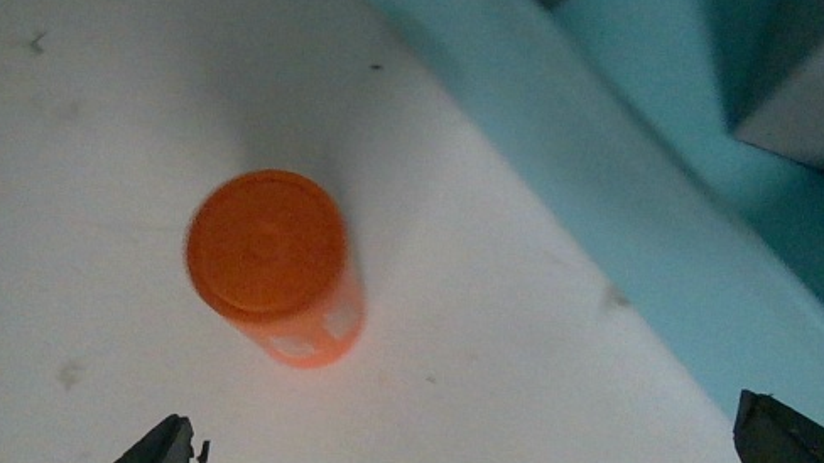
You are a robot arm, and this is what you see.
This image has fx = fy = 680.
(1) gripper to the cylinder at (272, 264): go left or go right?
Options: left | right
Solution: left
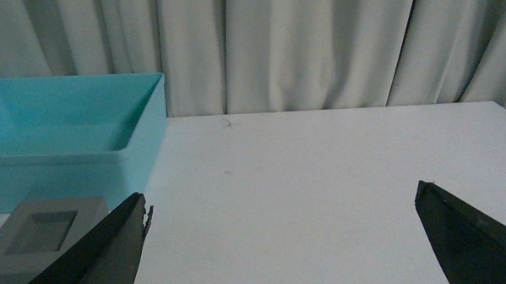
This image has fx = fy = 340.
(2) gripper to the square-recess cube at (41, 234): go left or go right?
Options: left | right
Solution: left
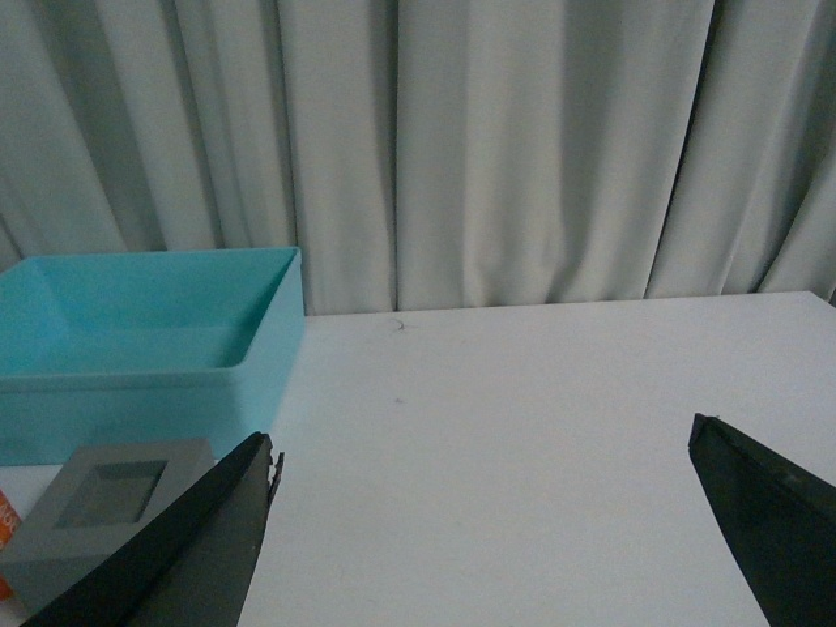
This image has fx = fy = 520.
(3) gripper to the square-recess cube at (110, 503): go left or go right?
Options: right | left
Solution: left
